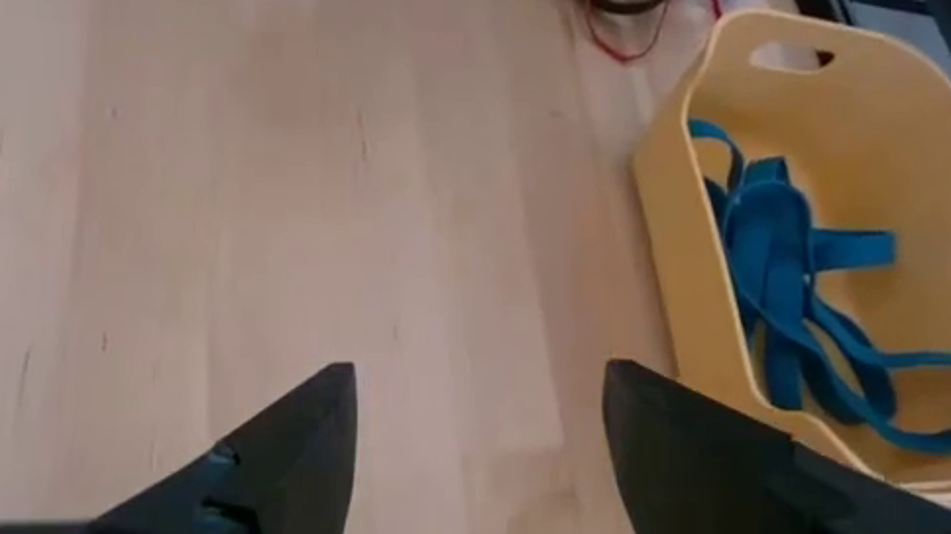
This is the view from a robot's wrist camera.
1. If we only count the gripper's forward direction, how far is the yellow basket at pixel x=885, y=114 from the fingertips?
The yellow basket at pixel x=885, y=114 is 9.1 inches ahead.
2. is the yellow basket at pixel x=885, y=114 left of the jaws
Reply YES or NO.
NO
